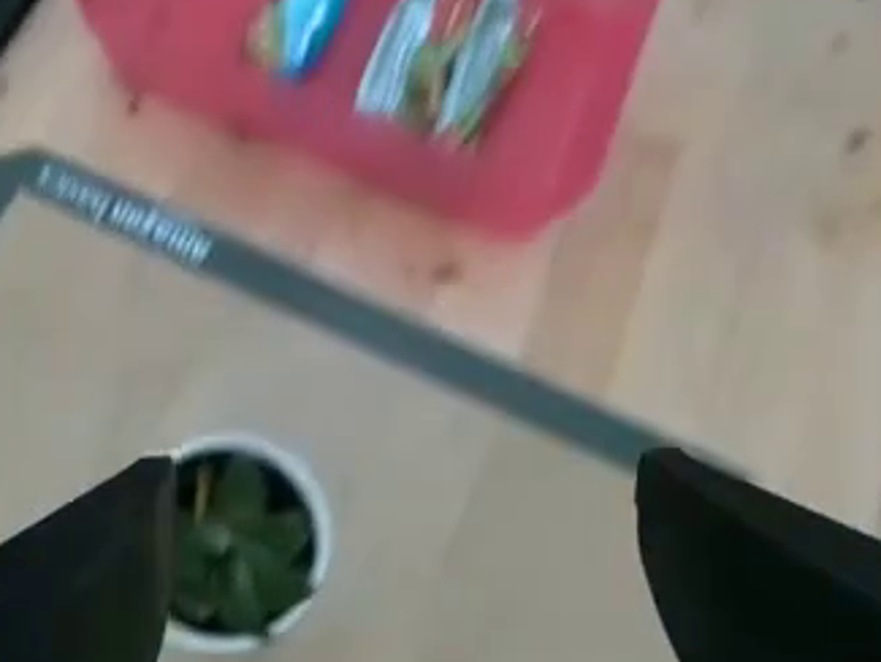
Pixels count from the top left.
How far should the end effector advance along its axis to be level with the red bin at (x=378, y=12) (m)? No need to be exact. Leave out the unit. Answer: 0.41
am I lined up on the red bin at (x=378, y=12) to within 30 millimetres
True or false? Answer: false
